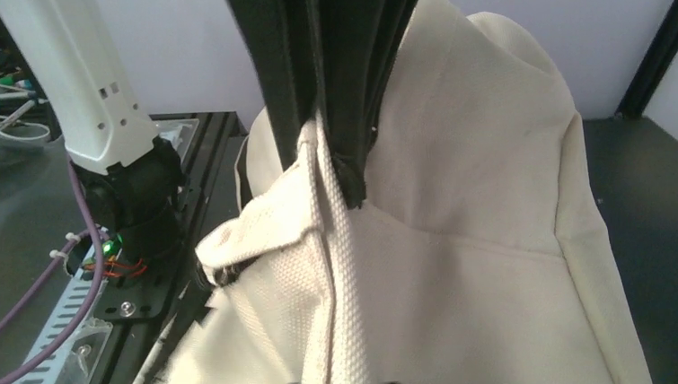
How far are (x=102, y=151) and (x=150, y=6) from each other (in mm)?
360

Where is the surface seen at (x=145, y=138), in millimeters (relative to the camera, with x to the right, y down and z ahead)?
(-176, -49, 352)

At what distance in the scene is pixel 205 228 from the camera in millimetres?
484

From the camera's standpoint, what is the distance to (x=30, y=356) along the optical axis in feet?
1.180

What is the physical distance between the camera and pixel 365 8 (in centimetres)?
7.6

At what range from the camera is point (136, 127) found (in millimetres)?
338

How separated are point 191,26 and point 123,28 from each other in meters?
0.107

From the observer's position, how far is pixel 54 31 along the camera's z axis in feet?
0.860

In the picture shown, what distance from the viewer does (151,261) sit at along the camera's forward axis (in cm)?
42.9

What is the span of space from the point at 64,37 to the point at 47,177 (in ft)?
1.269

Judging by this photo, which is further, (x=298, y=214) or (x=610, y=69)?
(x=610, y=69)

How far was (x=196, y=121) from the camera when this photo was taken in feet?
2.210

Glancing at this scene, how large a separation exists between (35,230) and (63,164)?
0.141 m

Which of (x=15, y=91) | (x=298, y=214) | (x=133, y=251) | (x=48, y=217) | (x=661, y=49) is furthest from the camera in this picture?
(x=15, y=91)

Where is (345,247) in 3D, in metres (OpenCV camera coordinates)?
(0.001, 0.012, 0.087)

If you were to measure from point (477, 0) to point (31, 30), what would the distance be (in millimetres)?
544

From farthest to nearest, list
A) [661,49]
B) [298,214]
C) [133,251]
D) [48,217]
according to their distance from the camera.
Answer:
[661,49], [48,217], [133,251], [298,214]

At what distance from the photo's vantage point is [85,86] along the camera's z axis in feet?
0.951

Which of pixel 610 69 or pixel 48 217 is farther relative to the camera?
pixel 610 69

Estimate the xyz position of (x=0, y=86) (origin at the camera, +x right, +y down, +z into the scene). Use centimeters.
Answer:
(-67.7, -21.1, 76.6)

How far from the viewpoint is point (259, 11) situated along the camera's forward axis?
0.071m

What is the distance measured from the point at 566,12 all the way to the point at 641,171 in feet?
0.858

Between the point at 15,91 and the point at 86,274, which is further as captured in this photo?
the point at 15,91
